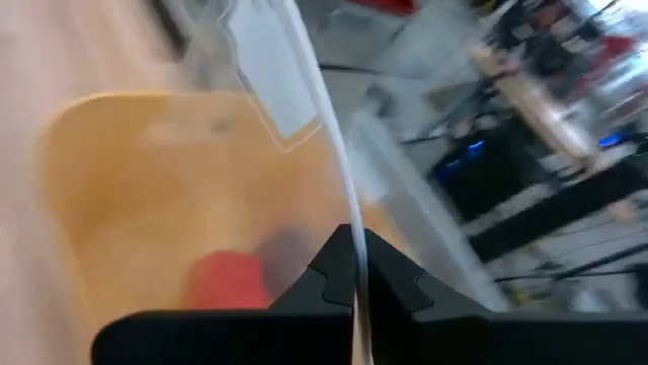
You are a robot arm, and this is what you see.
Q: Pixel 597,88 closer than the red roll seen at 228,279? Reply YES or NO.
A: NO
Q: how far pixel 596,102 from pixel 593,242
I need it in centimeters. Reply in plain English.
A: From pixel 596,102 to pixel 593,242 it is 105 cm.
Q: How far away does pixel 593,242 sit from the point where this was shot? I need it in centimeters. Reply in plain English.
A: Pixel 593,242 lies at roughly 248 cm from the camera.
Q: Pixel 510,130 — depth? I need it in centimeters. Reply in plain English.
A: Measured from the camera, pixel 510,130 is 195 cm away.
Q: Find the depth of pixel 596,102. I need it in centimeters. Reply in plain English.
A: From where the picture was taken, pixel 596,102 is about 237 cm away.
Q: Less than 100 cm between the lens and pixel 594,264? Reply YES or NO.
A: NO
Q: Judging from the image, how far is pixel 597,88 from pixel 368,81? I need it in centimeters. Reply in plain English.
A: In the real scene, pixel 597,88 and pixel 368,81 are separated by 171 cm, point to point.
